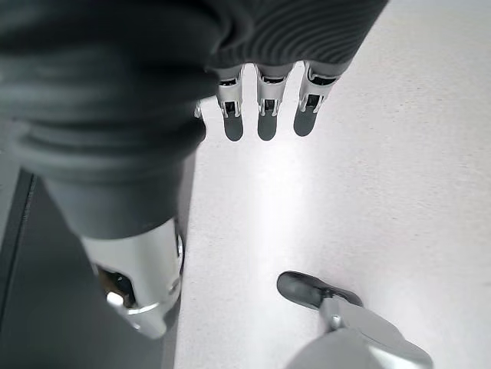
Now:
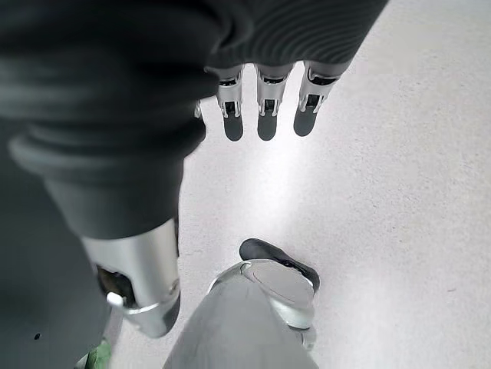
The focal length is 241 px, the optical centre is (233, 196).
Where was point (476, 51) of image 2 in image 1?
[444, 68]
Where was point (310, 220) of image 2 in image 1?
[337, 243]
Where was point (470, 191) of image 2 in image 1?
[475, 188]
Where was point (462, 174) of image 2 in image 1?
[464, 175]
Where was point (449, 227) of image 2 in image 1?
[467, 224]
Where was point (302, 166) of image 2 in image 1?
[316, 194]
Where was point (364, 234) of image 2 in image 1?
[392, 247]
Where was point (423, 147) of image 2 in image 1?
[421, 157]
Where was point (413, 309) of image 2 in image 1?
[458, 310]
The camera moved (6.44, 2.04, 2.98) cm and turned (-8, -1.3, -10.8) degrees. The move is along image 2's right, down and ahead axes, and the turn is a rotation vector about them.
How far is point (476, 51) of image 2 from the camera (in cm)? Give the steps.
In image 1: (444, 68)
Lens distortion: too large to triangulate
Depth ~ 50.6 cm
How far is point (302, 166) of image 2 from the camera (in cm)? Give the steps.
In image 1: (316, 194)
Lens distortion: small
With the camera's turn undone = (316, 194) rotated by (8, 1.3, 10.8) degrees = (325, 177)
Parallax in x = 325 - 302 = 23 px
Pixels from centre = 325 - 233 = 92 px
Depth = (focal length * move right - pixels from centre * move ahead) / parallax = (241 * 6.44 - 92 * 2.98) / 23 = (1552.04 - 274.16) / 23 = 1277.88 / 23 = 55.6 cm
